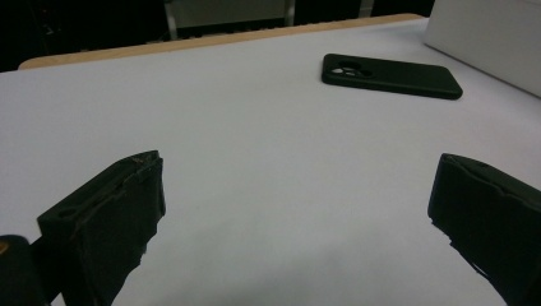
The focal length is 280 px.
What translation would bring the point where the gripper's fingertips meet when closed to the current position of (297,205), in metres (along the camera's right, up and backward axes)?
(0.010, -0.030, -0.084)

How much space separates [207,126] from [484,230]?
228 mm

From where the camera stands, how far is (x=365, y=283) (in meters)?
0.158

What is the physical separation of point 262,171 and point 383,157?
10.6 centimetres

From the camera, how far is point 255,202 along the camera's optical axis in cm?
19.8

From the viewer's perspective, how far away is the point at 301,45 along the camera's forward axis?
1.410ft

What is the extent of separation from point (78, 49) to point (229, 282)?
1.997 metres

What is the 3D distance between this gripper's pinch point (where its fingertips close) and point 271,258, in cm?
7.8

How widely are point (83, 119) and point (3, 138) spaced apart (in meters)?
0.061

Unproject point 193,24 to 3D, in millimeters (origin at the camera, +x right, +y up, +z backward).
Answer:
(-455, 757, -1622)

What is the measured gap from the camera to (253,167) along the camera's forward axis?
22.4cm

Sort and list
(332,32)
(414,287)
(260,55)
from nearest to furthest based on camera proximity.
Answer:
1. (414,287)
2. (260,55)
3. (332,32)

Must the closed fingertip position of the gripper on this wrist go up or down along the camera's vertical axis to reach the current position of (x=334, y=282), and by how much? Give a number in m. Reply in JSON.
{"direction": "down", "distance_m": 0.066}

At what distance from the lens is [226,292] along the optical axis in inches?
5.93

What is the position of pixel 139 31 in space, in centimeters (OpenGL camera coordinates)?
(-71.2, 66.5, -149.7)

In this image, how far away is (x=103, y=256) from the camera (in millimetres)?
62

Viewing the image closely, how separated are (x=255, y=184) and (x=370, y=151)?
0.109 metres

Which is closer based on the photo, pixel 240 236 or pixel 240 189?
pixel 240 236

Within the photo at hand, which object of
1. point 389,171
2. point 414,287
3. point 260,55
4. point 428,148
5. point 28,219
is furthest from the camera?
point 260,55

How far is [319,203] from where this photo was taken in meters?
0.200

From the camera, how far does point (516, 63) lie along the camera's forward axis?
1.111 ft

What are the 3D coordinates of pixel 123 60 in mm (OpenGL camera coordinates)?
(-197, 124, -367)

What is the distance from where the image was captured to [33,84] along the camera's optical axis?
0.311 metres

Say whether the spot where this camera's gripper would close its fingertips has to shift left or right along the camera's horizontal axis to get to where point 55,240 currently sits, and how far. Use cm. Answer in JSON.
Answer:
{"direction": "left", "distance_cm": 5.3}

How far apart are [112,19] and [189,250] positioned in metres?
1.724

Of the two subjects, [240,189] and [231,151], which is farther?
[231,151]

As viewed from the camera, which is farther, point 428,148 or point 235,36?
point 235,36
